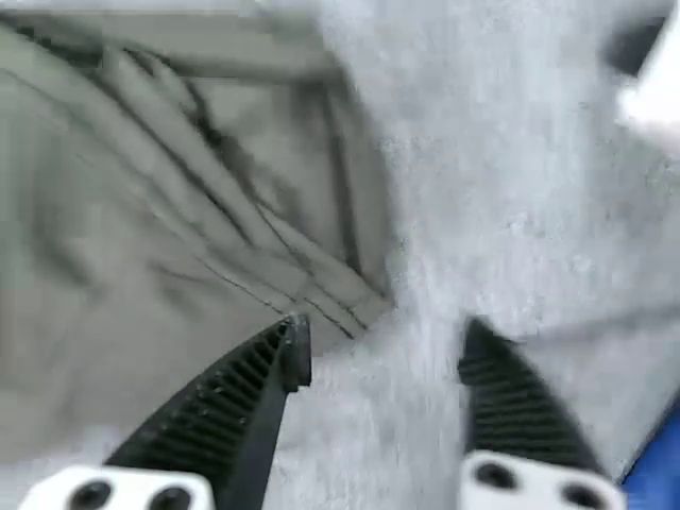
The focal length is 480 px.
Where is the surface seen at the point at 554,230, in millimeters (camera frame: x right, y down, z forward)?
(113, -9, 243)

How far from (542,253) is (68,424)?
22.8cm

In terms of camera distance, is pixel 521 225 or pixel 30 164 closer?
pixel 30 164

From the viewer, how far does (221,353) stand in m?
0.211

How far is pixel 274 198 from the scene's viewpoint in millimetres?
211

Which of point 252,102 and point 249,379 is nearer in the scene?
point 249,379

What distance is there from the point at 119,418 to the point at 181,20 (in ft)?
0.541

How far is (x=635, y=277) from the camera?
0.831ft

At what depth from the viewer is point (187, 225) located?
0.675 ft

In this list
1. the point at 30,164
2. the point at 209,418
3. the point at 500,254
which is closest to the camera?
the point at 209,418

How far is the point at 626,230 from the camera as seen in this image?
25.1cm

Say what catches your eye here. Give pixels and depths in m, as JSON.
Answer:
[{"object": "shirt", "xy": [159, 234], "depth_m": 0.203}]

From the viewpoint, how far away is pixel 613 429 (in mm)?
253

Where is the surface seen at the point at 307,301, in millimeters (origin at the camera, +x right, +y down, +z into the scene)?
(-9, 24, 215)

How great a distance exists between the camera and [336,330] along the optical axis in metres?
0.220

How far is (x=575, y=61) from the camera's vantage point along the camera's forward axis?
24.6 centimetres

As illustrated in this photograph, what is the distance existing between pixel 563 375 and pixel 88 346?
0.737ft

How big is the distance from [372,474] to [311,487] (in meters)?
0.029
